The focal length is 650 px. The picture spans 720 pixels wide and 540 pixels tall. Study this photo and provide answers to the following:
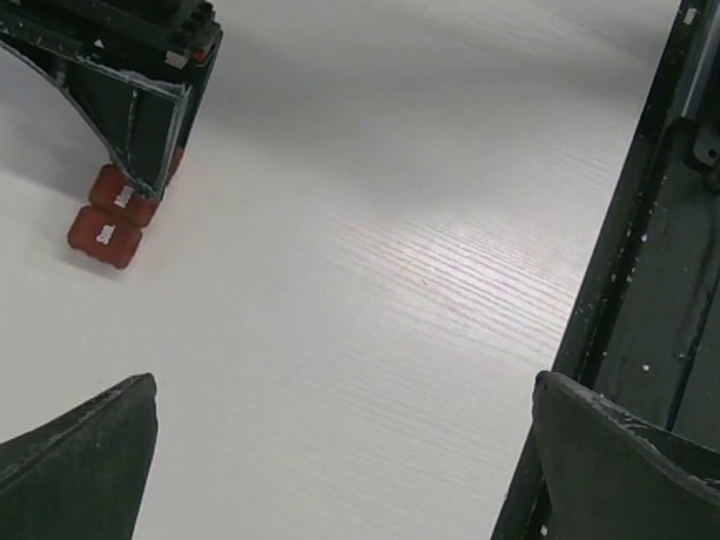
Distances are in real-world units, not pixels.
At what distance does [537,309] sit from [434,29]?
214 millimetres

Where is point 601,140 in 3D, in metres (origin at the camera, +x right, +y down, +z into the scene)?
(0.173, -0.093, 0.474)

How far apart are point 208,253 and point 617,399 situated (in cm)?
29.0

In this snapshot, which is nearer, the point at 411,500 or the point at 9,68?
the point at 411,500

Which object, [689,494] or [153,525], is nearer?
[689,494]

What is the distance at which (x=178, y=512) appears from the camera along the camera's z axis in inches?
15.39

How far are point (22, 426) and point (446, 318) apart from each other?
278 mm

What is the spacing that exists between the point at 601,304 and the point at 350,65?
0.799ft

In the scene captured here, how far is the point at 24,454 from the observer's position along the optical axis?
0.322ft

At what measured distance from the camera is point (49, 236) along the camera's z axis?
1.373 ft

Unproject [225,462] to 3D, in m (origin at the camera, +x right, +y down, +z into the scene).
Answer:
(-0.085, 0.121, 0.400)

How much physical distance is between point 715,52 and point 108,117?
1.417 feet

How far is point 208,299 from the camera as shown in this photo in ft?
1.380

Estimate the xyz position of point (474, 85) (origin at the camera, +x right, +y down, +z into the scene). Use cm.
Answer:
(8.2, -13.1, 47.2)

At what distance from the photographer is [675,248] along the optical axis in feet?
1.511

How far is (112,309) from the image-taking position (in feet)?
1.355

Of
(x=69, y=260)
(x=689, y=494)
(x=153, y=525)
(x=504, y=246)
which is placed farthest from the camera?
(x=504, y=246)

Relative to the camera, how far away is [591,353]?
446mm

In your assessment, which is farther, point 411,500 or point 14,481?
point 411,500

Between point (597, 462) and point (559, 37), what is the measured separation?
44.5 centimetres

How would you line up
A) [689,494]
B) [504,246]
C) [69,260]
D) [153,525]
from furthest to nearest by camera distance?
[504,246] > [69,260] > [153,525] > [689,494]

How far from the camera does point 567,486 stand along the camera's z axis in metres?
0.121

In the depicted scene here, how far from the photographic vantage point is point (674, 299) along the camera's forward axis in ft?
1.483
